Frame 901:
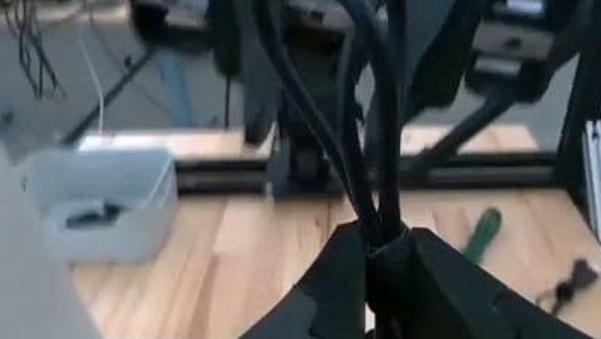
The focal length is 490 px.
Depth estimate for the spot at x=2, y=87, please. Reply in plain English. It's about 314.2 centimeters away.
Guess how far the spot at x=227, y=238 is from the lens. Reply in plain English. Its depth is about 63.0 centimeters.
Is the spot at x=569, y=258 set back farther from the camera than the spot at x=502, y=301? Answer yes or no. Yes.
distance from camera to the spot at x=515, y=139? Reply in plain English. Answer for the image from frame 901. Somewhere near 75.6 centimeters.
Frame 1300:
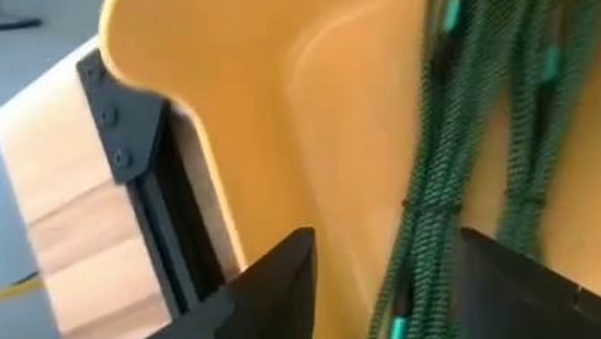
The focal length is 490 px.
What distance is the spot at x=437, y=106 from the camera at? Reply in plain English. I'd say 16.4 centimeters.
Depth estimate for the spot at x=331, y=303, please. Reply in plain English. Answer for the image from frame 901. Its depth is about 7.0 centimeters.
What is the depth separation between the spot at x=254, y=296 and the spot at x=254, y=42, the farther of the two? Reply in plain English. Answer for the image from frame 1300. Estimated 11.1 centimeters.
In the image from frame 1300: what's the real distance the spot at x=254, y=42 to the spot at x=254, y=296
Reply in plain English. Somewhere around 13.0 centimeters.
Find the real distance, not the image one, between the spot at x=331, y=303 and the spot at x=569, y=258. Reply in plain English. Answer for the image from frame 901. Looks like 58.1 centimeters.
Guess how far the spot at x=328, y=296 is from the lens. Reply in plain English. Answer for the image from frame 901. Depth: 7.2 centimeters.
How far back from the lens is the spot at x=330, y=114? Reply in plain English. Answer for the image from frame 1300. Around 19.8 centimeters.
